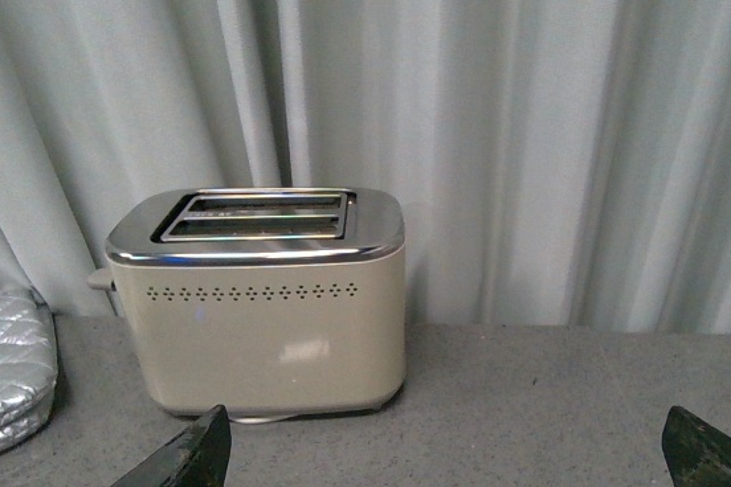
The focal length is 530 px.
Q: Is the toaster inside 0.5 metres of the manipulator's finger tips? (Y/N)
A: Y
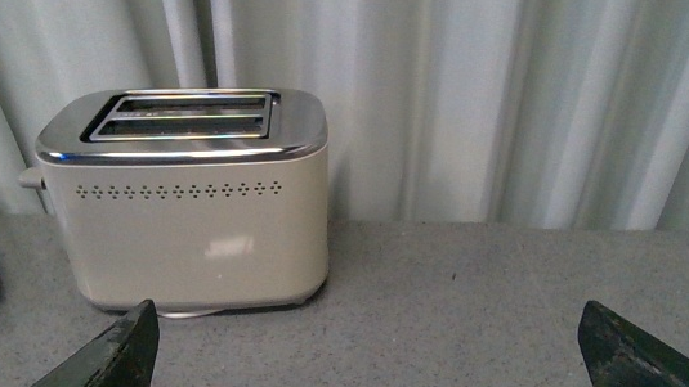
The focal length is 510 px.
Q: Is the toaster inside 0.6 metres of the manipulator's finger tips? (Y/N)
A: Y
